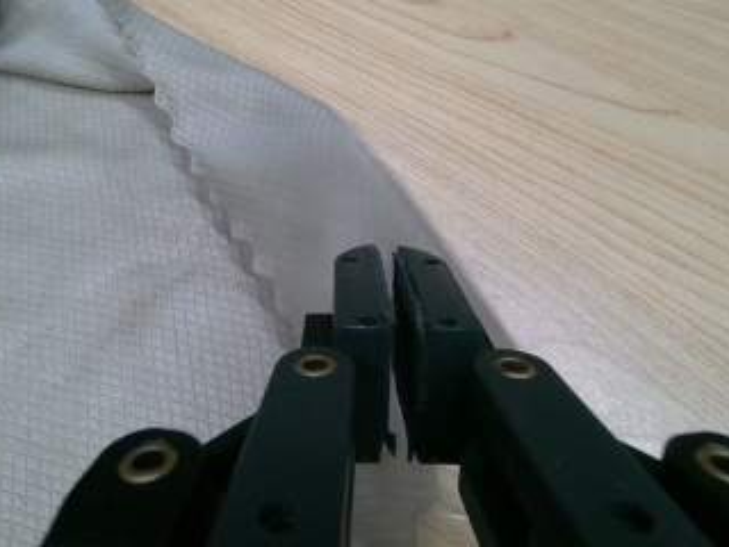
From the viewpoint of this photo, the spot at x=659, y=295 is 15 centimeters away.
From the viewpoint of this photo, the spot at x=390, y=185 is 16 centimeters away.
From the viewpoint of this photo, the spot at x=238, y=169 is 14 centimeters away.
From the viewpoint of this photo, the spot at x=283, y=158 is 13 centimeters away.
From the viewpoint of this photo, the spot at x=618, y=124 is 17 centimeters away.
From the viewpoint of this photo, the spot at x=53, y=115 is 17 centimeters away.
